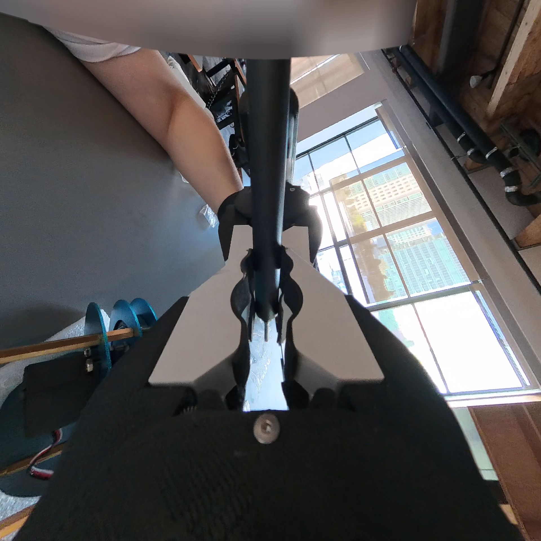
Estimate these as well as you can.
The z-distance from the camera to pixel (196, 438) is 0.049 meters.
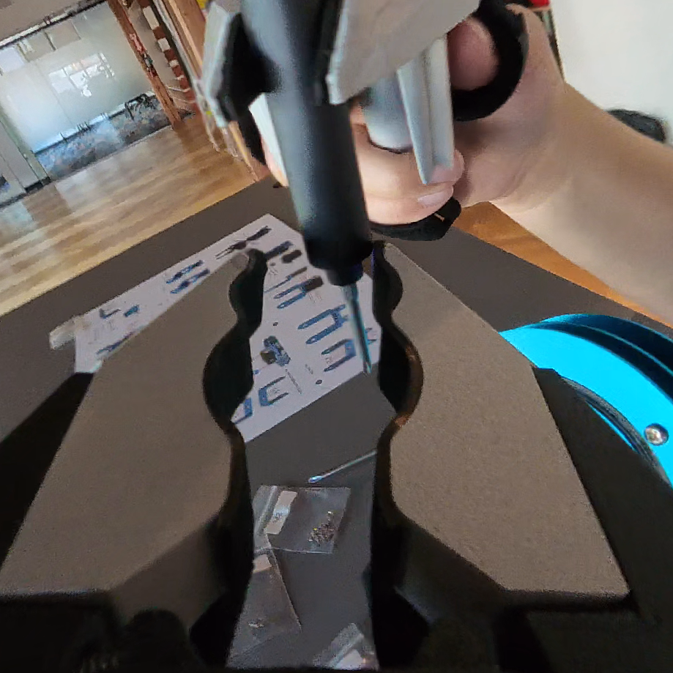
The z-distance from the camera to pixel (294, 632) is 0.289 meters.
